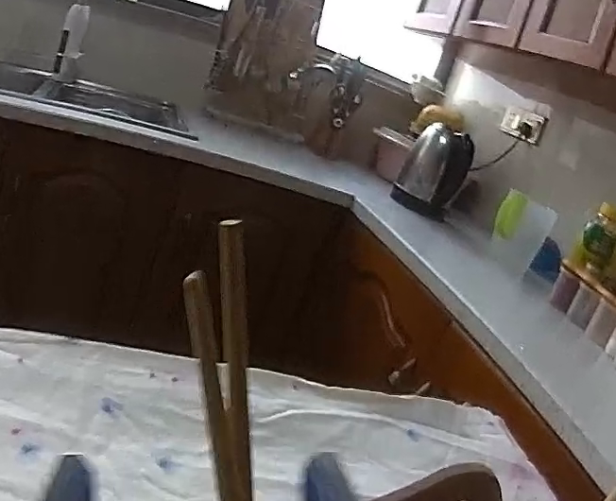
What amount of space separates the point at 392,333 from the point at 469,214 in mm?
789

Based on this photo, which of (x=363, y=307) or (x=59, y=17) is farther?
(x=59, y=17)

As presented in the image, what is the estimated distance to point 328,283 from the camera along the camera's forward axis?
1.28 m

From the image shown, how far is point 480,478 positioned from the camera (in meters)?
0.18

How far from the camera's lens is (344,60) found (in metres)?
1.55

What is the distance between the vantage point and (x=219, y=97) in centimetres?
149.2

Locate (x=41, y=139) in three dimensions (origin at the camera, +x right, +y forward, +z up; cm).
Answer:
(-50.0, 101.7, 22.4)

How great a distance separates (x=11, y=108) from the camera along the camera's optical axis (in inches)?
37.99

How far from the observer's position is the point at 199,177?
1.16m

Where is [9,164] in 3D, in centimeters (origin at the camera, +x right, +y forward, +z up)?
(-56.7, 101.5, 18.0)

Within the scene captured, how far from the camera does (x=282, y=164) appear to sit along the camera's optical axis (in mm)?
1283

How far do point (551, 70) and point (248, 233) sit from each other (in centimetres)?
83.8

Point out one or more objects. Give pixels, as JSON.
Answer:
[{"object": "sink", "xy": [19, 77]}]

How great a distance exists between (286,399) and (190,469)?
0.434 feet

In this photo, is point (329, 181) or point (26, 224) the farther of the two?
point (329, 181)

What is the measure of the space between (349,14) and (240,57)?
0.60 metres

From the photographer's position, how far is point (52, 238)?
110.5 centimetres

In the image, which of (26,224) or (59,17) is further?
(59,17)
